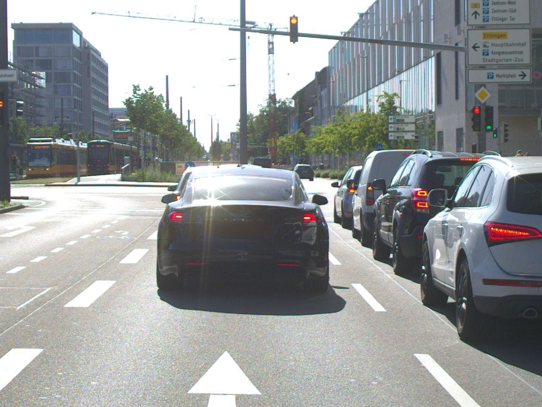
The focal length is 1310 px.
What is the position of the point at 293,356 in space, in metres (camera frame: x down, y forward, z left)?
(1.18, 10.19, -0.18)

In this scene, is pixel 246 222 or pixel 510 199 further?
pixel 246 222

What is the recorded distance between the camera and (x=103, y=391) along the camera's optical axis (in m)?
8.61

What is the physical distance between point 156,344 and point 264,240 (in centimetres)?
378

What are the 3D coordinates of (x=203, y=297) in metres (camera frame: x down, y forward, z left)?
(1.03, 14.55, 0.74)

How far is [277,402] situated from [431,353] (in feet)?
8.59

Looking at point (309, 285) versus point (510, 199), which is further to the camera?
point (309, 285)

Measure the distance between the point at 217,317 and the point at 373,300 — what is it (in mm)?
2500

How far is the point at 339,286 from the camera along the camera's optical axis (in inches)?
626

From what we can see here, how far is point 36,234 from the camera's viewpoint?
2522cm

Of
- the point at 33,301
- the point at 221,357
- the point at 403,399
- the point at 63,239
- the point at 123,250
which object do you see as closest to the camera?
the point at 403,399

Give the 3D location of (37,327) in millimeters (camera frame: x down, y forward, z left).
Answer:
(1092, 11671, 2078)

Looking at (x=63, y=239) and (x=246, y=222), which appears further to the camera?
(x=63, y=239)

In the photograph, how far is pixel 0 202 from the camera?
123ft

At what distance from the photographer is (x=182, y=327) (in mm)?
11886

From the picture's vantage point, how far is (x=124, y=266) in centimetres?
1850

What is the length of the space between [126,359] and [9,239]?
1449cm

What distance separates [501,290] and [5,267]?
30.3 feet

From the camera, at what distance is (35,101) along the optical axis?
41.9 metres

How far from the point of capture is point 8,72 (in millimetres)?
41681

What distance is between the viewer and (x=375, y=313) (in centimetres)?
1342

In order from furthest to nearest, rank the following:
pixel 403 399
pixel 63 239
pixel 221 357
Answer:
pixel 63 239 > pixel 221 357 > pixel 403 399

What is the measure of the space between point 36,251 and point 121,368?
38.9ft
